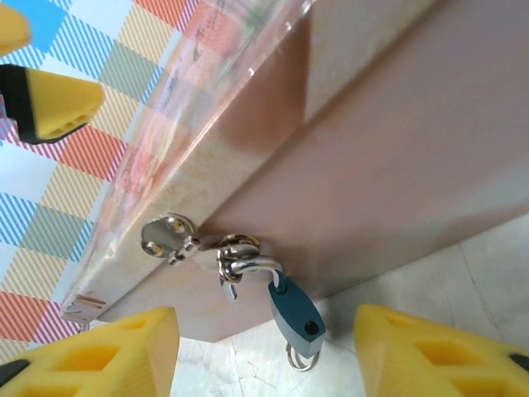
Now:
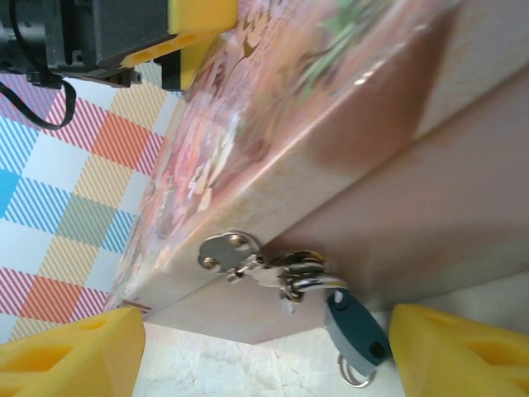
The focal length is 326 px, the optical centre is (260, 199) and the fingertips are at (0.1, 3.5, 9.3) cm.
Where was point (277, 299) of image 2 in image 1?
[219, 284]
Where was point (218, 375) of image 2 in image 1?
[181, 376]
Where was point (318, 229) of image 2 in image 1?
[247, 211]
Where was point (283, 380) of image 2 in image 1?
[240, 373]
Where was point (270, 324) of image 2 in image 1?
[225, 318]
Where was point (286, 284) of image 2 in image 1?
[225, 268]
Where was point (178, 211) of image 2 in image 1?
[128, 205]
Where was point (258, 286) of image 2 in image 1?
[203, 273]
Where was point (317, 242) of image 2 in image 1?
[250, 225]
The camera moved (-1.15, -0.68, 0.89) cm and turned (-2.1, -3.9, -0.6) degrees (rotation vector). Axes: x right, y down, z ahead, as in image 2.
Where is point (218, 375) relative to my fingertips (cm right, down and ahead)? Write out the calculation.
Match in image 1: (181, 376)
Lens distortion: small
Corrected for the turn = (181, 376) rotated by (2.1, 3.9, 0.6) degrees = (204, 358)
Disparity in y = 358 - 375 = -17 px
Pixels from centre = 358 - 199 = 159 px
Depth = (focal length × move down - pixels from centre × move ahead) / disparity = (326 × (-0.68) - 159 × 0.89) / (-17) = (-221.68 - 141.51) / (-17) = -363.19 / (-17) = 21.4 cm
Right of the camera = (x - centre x) × depth / focal length = (218 - 260) × 21.4 / 326 = -2.8 cm
Down from the camera = (y - centre y) × depth / focal length = (375 - 199) × 21.4 / 326 = 11.6 cm
Offset = (right, down, depth) - fingertips = (-2.8, 11.6, 21.4) - (0.1, 3.5, 9.3) = (-2.9, 8.1, 12.1) cm
Between the fingers? no
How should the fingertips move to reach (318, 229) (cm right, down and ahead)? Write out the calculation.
Match in image 1: (247, 211)
Lens distortion: small
Corrected for the turn = (247, 211) rotated by (2.1, 3.9, 0.6) degrees = (269, 199)
Disparity in x = 269 - 318 = -49 px
Pixels from centre = 269 - 260 = 9 px
Depth = (focal length × move right - pixels from centre × move ahead) / disparity = (326 × (-1.15) - 9 × 0.89) / (-49) = (-374.9 - 8.01) / (-49) = -382.91 / (-49) = 7.8 cm
Right of the camera = (x - centre x) × depth / focal length = (318 - 260) × 7.8 / 326 = 1.4 cm
Down from the camera = (y - centre y) × depth / focal length = (229 - 199) × 7.8 / 326 = 0.7 cm
Offset = (right, down, depth) - fingertips = (1.4, 0.7, 7.8) - (0.1, 3.5, 9.3) = (1.3, -2.8, -1.5) cm
Between the fingers? no
